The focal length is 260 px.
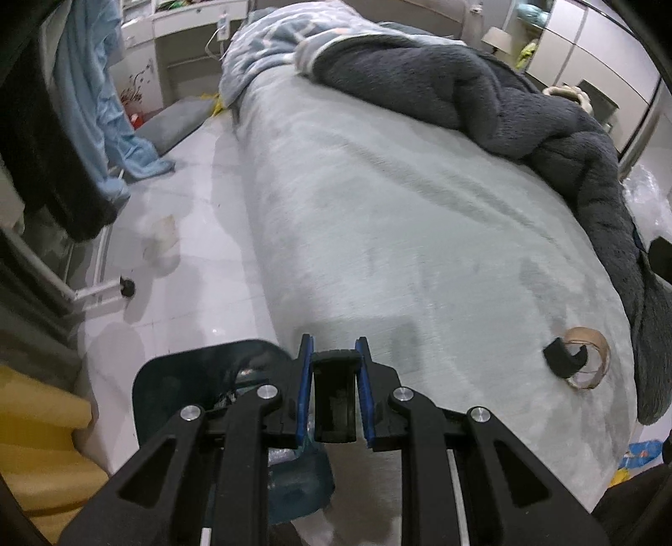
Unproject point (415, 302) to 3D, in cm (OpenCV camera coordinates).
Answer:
(5.3, 1.6, 16.0)

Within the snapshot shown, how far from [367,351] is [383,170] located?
6.98 inches

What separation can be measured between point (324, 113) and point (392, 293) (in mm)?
253

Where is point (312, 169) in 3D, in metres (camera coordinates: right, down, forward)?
(-0.021, -0.105, 0.232)

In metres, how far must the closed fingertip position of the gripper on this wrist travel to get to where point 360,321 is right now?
0.04

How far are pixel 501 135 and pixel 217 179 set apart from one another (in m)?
0.85

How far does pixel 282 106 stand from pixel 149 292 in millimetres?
570

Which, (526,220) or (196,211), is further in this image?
(196,211)

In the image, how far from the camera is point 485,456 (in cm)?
4.7

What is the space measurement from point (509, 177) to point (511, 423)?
30.3cm

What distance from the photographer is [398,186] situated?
0.700ft

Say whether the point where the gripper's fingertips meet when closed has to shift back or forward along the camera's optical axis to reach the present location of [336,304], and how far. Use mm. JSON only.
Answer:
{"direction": "forward", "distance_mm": 46}

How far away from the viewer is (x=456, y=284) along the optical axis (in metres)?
0.17

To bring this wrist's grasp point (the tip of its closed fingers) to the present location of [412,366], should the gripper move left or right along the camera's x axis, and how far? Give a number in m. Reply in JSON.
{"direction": "right", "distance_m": 0.047}

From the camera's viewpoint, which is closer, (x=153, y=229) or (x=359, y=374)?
(x=359, y=374)

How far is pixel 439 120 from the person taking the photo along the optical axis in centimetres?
29.6

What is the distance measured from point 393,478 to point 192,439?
0.13 m

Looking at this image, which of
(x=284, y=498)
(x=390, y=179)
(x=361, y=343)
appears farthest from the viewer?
(x=284, y=498)

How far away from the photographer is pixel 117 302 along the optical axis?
0.53 metres

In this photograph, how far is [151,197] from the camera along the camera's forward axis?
2.383ft

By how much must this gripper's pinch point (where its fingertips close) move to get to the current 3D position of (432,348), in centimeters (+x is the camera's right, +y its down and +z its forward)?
(6.0, 0.8, 1.5)

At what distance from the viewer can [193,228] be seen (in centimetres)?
68.7

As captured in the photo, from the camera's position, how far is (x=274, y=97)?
335 millimetres

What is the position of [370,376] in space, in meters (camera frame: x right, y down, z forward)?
(0.014, 0.036, 0.091)

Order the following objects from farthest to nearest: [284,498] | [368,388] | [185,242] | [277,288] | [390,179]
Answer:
1. [185,242]
2. [284,498]
3. [277,288]
4. [390,179]
5. [368,388]

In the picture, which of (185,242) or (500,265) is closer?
(500,265)

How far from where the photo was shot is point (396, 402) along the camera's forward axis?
2.88 inches
